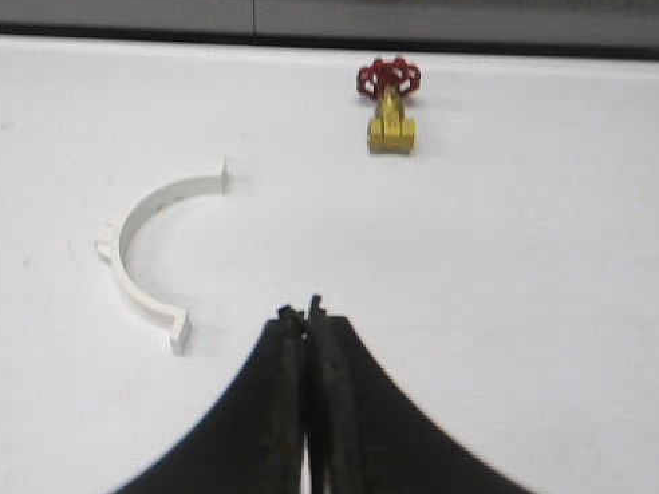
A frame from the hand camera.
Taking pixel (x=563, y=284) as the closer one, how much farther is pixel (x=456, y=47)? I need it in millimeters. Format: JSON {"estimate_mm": 152}
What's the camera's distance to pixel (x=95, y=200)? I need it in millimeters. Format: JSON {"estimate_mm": 463}
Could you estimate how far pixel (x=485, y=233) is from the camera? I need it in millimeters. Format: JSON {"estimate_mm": 462}
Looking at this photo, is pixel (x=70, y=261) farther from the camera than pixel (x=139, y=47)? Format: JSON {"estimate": false}
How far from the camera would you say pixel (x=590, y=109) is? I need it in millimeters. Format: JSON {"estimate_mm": 547}
